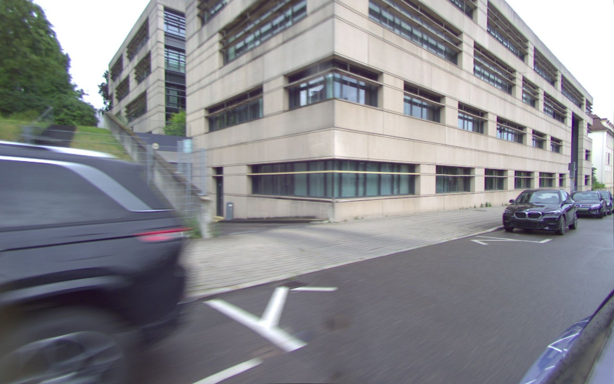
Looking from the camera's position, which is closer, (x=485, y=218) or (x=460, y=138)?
(x=485, y=218)

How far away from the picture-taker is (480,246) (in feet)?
27.5

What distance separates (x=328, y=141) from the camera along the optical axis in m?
13.6

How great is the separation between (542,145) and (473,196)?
21.7 meters

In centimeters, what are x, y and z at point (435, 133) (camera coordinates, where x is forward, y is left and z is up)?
(1884, -787, 313)

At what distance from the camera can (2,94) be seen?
88.3ft

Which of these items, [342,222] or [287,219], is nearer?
[342,222]

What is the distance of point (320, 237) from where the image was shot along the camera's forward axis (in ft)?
30.1

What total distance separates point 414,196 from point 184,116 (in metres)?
20.1

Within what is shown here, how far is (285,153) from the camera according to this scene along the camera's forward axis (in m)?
15.9

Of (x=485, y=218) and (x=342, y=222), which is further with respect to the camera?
(x=485, y=218)

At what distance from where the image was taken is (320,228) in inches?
434

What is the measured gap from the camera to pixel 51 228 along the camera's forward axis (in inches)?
75.3

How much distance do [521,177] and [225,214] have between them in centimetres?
2865

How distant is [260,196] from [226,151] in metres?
4.81

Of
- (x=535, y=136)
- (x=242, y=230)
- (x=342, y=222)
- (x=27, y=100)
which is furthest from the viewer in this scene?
(x=535, y=136)

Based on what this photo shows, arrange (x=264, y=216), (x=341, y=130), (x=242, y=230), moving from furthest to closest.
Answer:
(x=264, y=216), (x=341, y=130), (x=242, y=230)

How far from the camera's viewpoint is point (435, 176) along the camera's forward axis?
62.0ft

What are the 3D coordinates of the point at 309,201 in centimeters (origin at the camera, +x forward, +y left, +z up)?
(1451, -31, -60)

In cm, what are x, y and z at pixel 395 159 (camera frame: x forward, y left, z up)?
(1618, -473, 142)

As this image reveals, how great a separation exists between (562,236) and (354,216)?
285 inches

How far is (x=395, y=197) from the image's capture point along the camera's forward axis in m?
16.2

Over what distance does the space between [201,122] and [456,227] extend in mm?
18700
